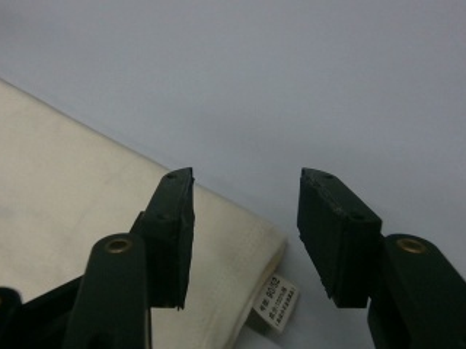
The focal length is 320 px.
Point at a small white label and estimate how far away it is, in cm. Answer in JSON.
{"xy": [275, 301], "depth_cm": 11.8}
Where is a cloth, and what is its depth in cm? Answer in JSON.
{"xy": [29, 186], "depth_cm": 15.5}
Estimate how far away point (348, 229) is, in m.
0.07
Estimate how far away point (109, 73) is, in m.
0.18
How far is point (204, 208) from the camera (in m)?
0.14
